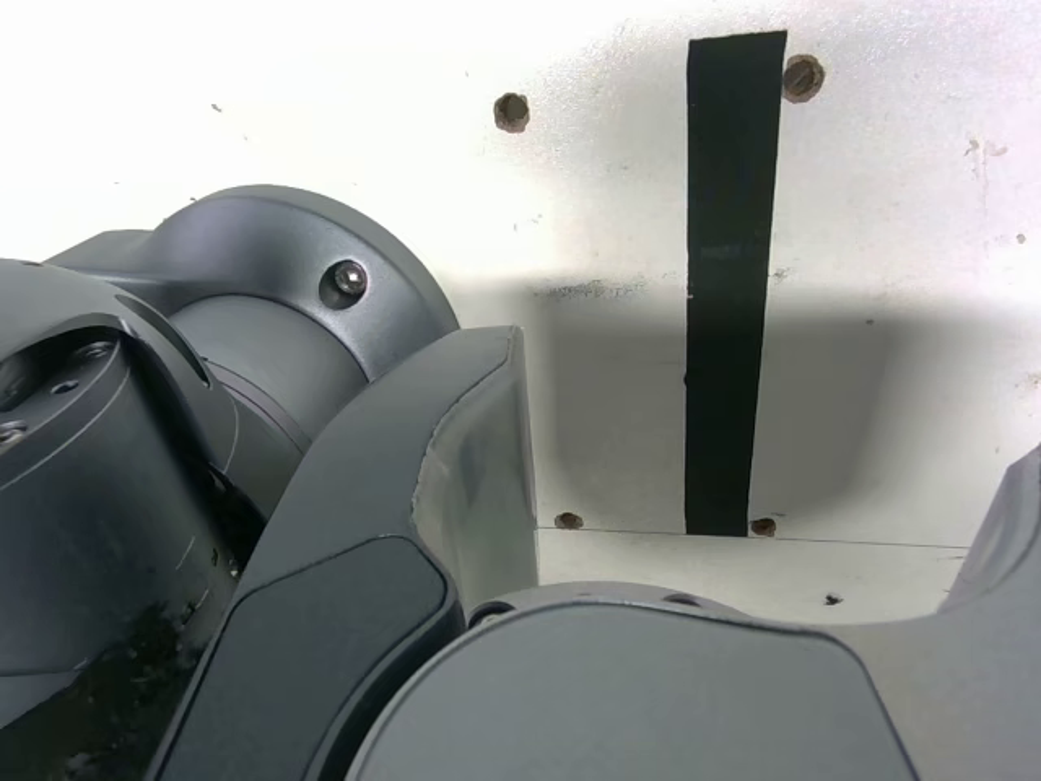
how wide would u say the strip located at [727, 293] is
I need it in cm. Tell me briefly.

Edge to edge, the strip located at [727, 293] spans 2.0 cm.

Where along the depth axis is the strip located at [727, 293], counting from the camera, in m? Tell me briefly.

The strip located at [727, 293] is at a depth of 0.166 m.

